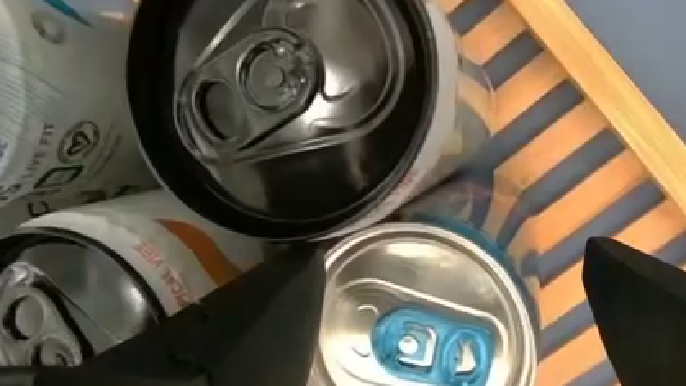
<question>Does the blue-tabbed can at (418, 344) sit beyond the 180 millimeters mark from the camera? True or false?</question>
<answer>False.</answer>
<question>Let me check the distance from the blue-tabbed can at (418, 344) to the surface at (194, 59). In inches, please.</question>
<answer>In the real scene, the blue-tabbed can at (418, 344) and the surface at (194, 59) are separated by 2.8 inches, point to point.</answer>
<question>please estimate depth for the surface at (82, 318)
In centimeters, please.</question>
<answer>Measured from the camera, the surface at (82, 318) is 10.4 centimeters away.</answer>
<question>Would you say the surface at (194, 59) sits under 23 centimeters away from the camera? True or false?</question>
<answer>True.</answer>
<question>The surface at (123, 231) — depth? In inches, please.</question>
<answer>From the viewpoint of this photo, the surface at (123, 231) is 4.1 inches away.</answer>
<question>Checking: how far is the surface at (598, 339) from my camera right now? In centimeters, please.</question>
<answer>The range from the camera to the surface at (598, 339) is 20.7 centimeters.</answer>
